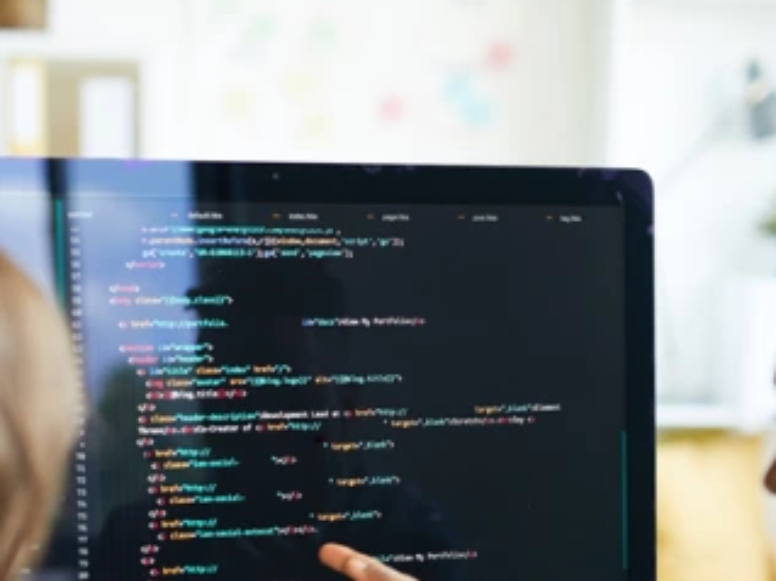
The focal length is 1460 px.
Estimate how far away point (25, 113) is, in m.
2.88
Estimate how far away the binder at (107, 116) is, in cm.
291.6
